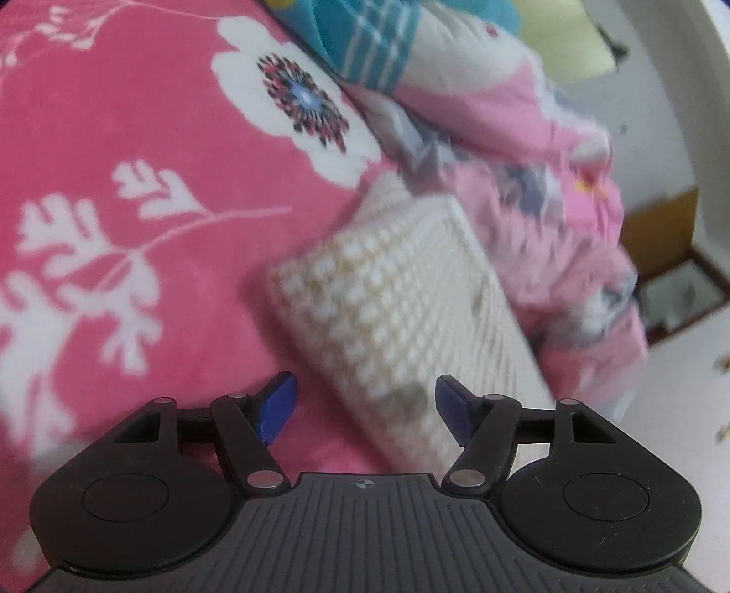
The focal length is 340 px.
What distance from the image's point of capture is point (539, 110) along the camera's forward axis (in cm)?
44.9

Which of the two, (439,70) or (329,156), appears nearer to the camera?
(329,156)

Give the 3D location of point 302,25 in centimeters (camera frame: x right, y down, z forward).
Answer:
(-7.6, -32.8, 30.4)

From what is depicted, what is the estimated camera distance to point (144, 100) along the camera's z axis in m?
0.126

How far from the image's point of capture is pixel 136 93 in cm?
12.1

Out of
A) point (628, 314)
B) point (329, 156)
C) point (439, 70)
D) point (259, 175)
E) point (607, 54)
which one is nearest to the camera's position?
point (259, 175)

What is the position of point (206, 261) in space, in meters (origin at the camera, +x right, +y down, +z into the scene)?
(-0.068, -0.017, 0.134)

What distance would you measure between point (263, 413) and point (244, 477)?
36mm

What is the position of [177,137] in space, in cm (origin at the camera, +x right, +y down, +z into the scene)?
(-9.6, -8.4, 14.0)

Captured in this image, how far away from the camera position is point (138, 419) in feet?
0.251

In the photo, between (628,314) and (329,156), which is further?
(628,314)

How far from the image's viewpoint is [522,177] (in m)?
0.518

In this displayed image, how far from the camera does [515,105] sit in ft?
1.347

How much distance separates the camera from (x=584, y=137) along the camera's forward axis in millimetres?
510

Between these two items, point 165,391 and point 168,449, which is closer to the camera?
point 168,449

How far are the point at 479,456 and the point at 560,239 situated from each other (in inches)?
24.15

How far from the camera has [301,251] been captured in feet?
0.647

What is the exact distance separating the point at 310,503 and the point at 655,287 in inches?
126.80

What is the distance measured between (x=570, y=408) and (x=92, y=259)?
0.157m

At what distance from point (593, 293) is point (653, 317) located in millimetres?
2591

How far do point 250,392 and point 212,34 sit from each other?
0.910 feet

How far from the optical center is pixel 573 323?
583 mm

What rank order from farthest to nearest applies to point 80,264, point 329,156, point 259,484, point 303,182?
point 329,156
point 303,182
point 80,264
point 259,484
